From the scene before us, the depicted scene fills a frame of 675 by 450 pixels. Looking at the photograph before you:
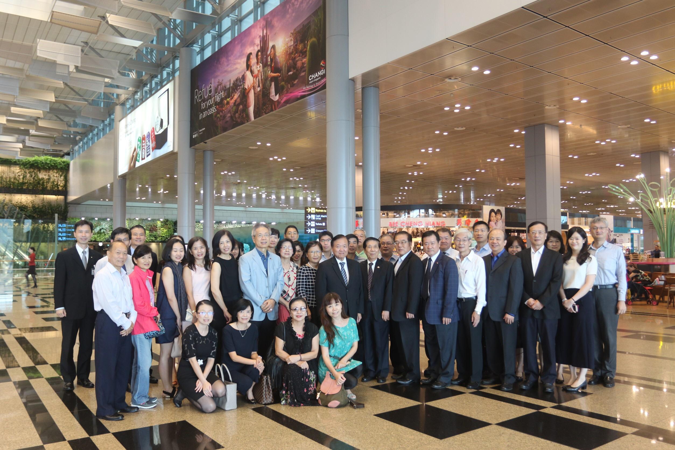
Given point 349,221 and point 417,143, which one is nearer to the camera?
point 349,221

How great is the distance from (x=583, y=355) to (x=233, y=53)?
1145 cm

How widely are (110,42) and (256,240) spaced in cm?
1658

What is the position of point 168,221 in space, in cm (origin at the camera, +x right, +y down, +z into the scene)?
(-1016, -23, 2956)

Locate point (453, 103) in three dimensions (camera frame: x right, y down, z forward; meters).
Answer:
(2.72, -2.84, 11.53)

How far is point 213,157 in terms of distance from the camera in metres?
16.9

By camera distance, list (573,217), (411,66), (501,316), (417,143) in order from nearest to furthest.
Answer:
(501,316) < (411,66) < (417,143) < (573,217)

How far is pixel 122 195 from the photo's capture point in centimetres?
2356

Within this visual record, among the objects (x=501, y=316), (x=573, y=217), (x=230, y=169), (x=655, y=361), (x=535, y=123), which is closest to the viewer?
(x=501, y=316)

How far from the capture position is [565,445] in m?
3.26

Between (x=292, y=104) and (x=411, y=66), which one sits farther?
(x=292, y=104)

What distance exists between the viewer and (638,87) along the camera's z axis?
33.4 feet

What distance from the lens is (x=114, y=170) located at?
24.0 m

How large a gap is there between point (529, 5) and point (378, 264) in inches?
166

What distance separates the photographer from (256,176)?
79.0 feet

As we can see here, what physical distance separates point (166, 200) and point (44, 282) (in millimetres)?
14752

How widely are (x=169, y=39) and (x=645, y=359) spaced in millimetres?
17782

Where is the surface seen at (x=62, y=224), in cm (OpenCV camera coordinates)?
(-1702, -2, 3045)

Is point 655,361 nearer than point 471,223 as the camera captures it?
Yes

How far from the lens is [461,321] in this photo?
493 centimetres

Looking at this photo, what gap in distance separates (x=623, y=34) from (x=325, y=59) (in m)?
5.04

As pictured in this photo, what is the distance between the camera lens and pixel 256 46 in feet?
39.1

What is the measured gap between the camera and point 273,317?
4895mm
